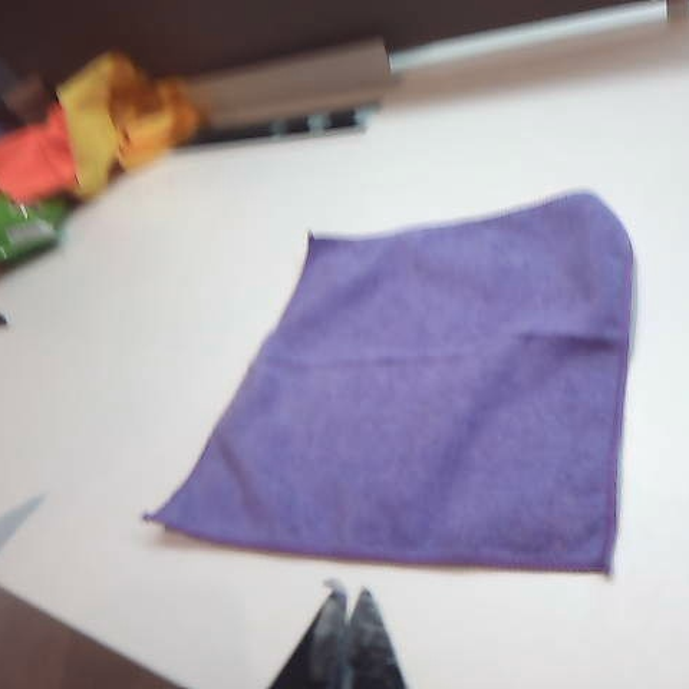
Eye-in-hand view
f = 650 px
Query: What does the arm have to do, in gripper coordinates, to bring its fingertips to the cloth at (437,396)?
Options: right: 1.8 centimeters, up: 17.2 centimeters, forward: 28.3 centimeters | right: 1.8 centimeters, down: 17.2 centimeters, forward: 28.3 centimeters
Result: right: 1.8 centimeters, down: 17.2 centimeters, forward: 28.3 centimeters
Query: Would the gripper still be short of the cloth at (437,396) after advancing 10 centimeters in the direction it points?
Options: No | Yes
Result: Yes
